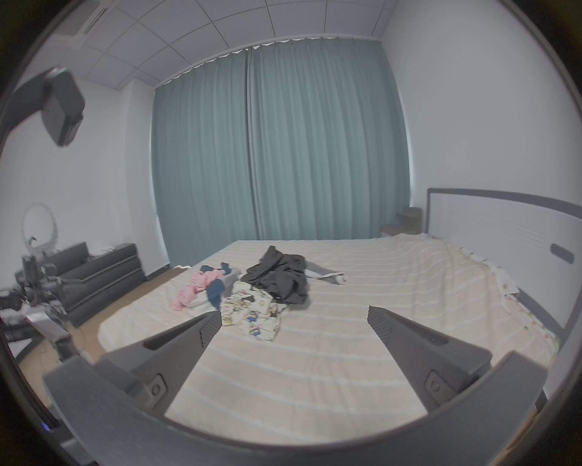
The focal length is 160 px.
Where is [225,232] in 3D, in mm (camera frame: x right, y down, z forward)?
(-810, -10, 1843)

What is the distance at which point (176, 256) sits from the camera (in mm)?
2042

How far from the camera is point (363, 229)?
5.393 ft

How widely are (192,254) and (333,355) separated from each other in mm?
2234

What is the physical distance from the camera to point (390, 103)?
1.245 m

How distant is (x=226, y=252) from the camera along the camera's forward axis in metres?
1.324

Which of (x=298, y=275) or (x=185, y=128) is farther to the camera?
(x=185, y=128)

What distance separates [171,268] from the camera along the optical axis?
213.3 cm

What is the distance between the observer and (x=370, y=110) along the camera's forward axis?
1.314 m

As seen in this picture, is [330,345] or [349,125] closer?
[330,345]

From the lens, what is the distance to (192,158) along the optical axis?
165.0cm

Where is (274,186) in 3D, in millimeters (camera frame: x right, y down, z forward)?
(-173, -502, 1640)

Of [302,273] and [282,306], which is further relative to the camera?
[302,273]

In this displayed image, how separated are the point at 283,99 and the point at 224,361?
2103 millimetres

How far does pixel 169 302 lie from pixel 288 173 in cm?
148.9

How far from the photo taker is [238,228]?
5.916 feet

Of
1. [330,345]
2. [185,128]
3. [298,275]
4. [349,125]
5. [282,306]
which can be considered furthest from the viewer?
[185,128]

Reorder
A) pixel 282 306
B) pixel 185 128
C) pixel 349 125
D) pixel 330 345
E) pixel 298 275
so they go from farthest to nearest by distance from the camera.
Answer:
pixel 185 128, pixel 349 125, pixel 298 275, pixel 282 306, pixel 330 345

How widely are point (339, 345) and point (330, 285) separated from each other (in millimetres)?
347

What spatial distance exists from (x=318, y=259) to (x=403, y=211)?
126.6 centimetres

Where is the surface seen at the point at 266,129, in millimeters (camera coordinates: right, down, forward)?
(-265, -1109, 1492)

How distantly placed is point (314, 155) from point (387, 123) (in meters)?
0.924

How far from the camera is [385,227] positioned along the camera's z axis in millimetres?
1601
